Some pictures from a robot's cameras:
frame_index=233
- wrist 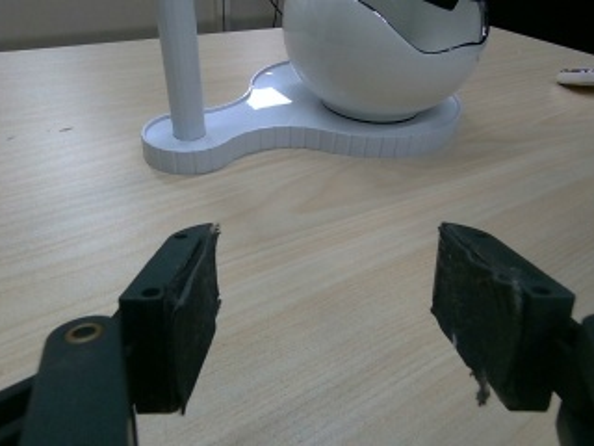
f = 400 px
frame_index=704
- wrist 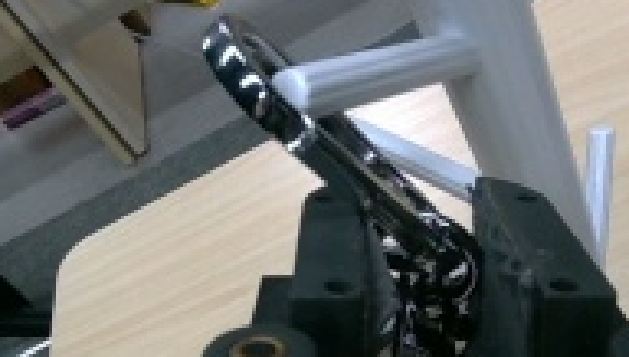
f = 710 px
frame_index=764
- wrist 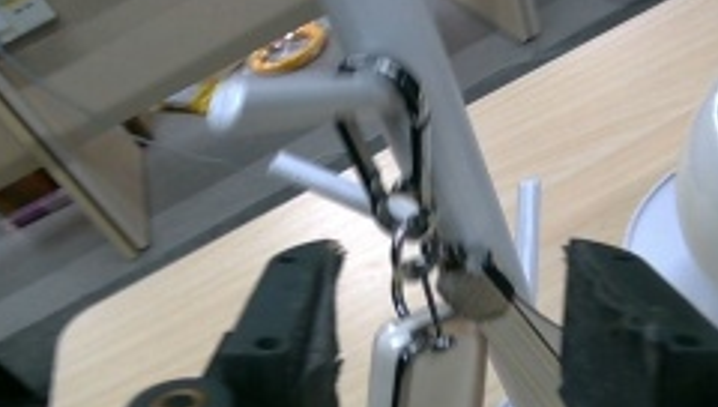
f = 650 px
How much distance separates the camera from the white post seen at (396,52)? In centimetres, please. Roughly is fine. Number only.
13
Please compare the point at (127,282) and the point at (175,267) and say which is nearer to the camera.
point at (175,267)
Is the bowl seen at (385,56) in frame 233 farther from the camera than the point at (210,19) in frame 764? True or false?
False
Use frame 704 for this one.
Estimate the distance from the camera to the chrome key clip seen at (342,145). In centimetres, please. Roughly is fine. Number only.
9
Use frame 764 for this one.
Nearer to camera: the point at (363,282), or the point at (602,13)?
point at (363,282)
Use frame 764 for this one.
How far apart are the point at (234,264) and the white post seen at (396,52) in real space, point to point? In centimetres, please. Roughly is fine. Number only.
34
